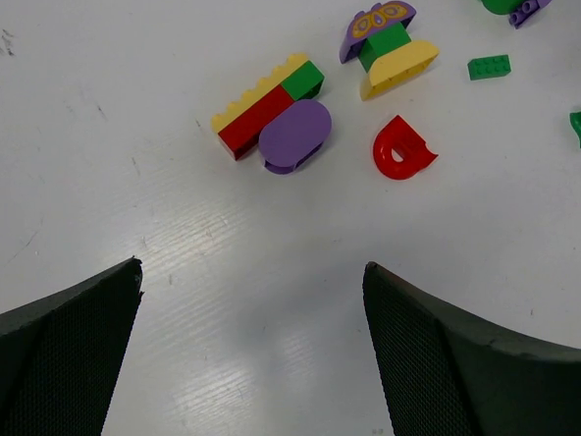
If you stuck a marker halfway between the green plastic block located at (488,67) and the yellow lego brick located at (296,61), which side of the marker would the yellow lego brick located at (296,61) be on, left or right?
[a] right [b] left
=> b
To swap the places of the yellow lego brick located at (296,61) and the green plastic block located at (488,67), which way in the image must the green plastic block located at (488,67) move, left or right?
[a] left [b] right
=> a
